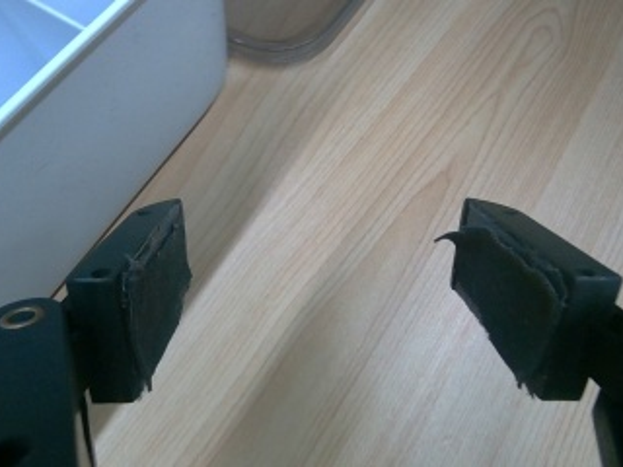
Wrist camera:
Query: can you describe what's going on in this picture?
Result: a pair of gripper fingers with worn, frayed pads is held open over a surface with a wood-grain look. nothing is between the fingers. part of a pale bin and the edge of a clear, rounded item show in the background.
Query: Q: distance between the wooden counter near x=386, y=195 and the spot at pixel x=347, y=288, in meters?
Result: 0.044 m
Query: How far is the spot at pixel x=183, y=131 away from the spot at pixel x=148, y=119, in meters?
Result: 0.030 m
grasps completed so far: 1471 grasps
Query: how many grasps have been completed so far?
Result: 1471 grasps have been completed so far.
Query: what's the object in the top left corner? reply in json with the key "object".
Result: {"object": "white bin"}
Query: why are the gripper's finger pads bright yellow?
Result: the finger pads aren't yellow, they're black.
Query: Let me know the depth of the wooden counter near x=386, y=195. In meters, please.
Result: 0.180 m
